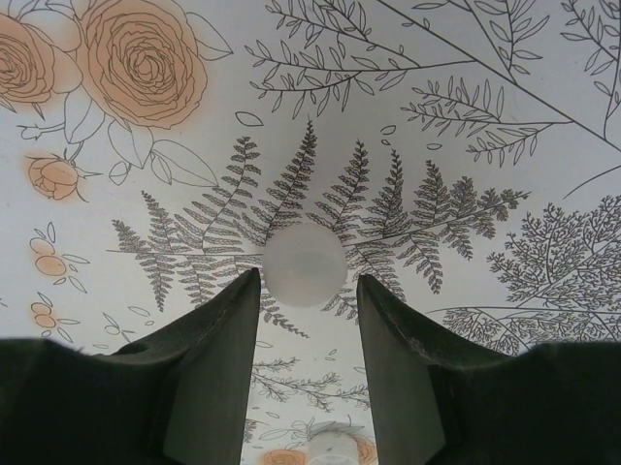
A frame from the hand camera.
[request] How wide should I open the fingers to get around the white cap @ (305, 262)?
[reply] 33 mm.
